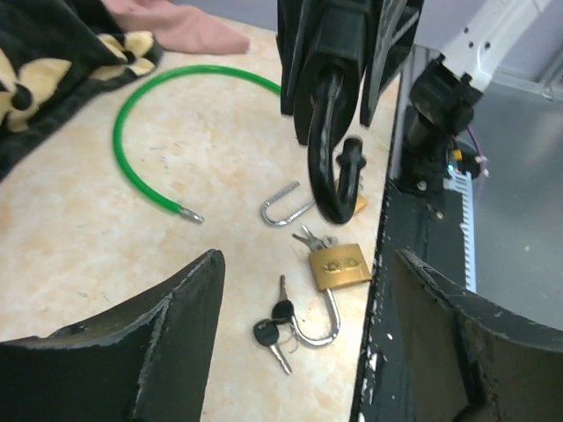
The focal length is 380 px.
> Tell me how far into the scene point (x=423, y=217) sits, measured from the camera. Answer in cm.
~52.5 cm
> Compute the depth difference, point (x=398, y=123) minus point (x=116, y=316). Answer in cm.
~55.2 cm
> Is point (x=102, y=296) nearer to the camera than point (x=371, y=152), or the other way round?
point (x=102, y=296)
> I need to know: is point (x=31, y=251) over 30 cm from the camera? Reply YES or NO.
YES
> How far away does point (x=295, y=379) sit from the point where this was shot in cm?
~39.6 cm
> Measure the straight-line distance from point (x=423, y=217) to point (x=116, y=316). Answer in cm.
~49.8 cm
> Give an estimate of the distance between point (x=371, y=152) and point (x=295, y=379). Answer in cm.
~35.8 cm
